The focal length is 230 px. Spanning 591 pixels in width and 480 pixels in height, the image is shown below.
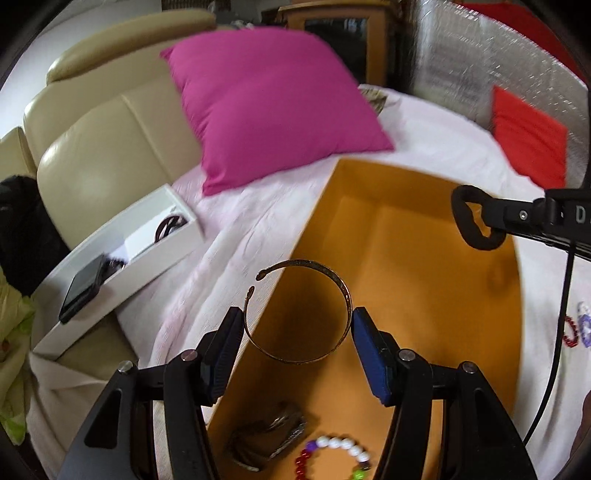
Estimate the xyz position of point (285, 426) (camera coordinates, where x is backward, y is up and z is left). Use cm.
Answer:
(-13.4, -12.9, 0.7)

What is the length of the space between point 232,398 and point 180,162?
1.207 ft

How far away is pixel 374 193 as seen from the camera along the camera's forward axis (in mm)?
257

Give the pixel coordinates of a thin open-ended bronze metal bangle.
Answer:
(299,312)

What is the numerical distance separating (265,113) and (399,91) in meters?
0.865

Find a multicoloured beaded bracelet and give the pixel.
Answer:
(334, 456)

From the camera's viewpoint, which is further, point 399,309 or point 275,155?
point 275,155

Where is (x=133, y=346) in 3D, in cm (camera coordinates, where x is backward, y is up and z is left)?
(-21.0, -11.4, 20.0)

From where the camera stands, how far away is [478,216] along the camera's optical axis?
19.8 centimetres

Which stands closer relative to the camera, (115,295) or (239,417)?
(239,417)

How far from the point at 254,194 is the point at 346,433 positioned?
29.6 cm

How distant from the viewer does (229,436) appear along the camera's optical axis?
13.0 centimetres

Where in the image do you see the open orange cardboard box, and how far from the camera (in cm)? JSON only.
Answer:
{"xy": [425, 259], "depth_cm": 20.7}

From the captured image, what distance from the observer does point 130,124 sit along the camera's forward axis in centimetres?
27.0

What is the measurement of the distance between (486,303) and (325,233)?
188mm

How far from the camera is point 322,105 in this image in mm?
322

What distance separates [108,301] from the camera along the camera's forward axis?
195mm

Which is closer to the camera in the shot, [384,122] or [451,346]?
[451,346]

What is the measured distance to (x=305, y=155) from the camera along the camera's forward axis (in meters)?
0.343

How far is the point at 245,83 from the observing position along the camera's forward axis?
0.875ft
